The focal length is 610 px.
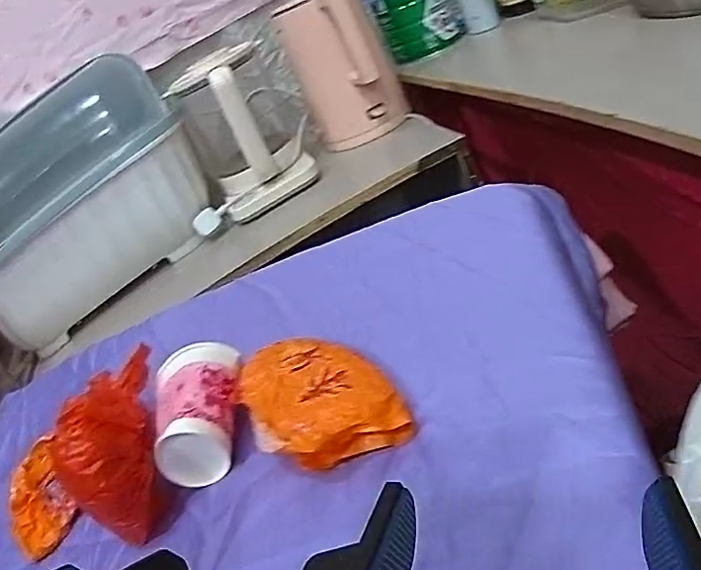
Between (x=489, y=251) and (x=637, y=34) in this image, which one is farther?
(x=637, y=34)

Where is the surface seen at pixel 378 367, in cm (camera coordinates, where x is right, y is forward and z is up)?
(1.8, 41.0, -5.5)

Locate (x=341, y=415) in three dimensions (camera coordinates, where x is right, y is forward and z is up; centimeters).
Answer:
(-0.6, 34.9, -7.4)

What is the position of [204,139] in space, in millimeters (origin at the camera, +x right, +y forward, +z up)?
(-226, 884, 215)

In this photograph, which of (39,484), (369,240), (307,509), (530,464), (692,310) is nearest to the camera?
(530,464)

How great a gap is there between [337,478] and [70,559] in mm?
239

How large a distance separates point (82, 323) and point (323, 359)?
620 millimetres

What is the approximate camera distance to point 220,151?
2.946 ft

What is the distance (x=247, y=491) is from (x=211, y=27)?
0.824 meters

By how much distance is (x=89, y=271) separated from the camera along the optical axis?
2.678ft

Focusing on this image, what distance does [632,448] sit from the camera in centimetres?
27.0

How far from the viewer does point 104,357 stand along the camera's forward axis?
61.7 centimetres

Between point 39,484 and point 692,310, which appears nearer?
point 39,484

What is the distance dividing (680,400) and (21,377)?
971mm

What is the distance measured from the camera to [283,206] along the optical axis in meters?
0.839

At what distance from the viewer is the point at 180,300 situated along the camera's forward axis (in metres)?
0.752

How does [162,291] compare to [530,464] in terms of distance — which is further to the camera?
[162,291]

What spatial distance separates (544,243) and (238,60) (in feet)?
1.792

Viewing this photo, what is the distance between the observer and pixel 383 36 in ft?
3.184

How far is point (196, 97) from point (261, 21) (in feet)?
0.814

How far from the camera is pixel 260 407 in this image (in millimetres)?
380

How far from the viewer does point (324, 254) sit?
58.6 cm

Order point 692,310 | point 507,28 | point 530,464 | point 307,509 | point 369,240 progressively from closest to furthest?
1. point 530,464
2. point 307,509
3. point 369,240
4. point 692,310
5. point 507,28
